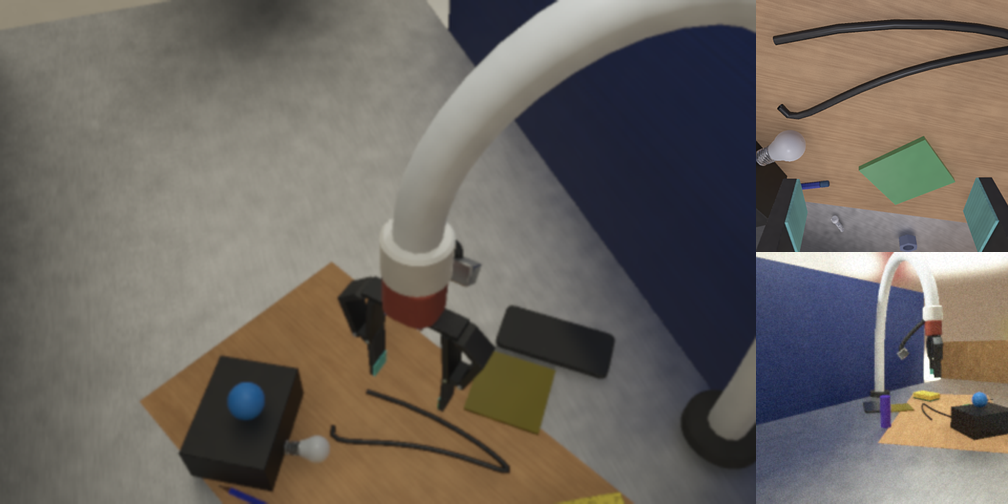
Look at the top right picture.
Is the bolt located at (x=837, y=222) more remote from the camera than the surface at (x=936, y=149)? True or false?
true

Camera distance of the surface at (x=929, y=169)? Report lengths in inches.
11.0 inches

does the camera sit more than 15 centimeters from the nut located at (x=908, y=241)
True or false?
true

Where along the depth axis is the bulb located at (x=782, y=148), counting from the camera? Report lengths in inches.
8.6 inches

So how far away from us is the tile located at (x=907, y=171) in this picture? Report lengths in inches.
11.0 inches

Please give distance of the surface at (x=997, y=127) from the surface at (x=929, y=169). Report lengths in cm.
8.1 centimeters

